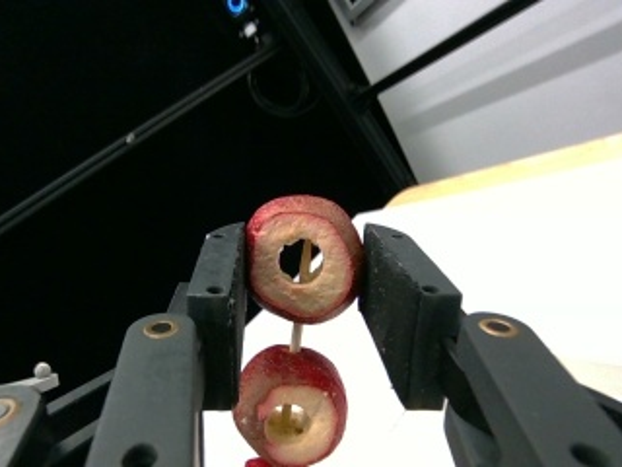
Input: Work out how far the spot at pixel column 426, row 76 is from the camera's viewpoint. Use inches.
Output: 63.1
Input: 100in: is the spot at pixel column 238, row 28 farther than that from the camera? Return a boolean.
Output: False
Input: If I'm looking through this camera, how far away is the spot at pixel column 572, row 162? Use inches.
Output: 17.9
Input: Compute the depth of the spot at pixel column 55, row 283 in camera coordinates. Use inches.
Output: 42.1
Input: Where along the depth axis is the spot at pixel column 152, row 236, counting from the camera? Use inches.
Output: 48.0
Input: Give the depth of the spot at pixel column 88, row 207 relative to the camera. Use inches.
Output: 44.3
